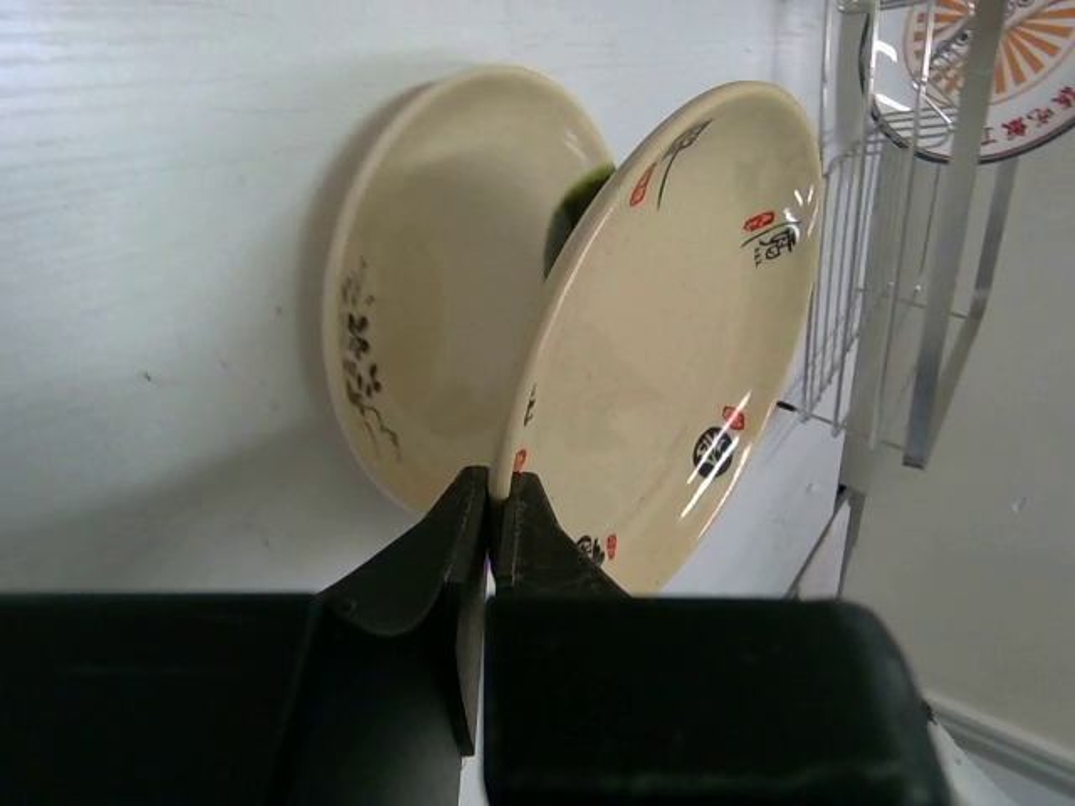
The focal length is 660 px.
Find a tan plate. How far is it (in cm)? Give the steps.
Position in the image: (439, 259)
Endpoints: (363, 465), (525, 71)
Span in the image = sqrt((525 - 363)**2 + (465 - 71)**2) = 426 px
Real span ~ 14.4 cm
Distance = focal length * real span / span in the image = 660 * 14.4 / 426 = 22.3 cm
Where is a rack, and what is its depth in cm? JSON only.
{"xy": [891, 336], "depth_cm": 79.5}
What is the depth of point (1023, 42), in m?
0.458
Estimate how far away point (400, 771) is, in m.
0.065
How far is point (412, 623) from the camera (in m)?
0.064
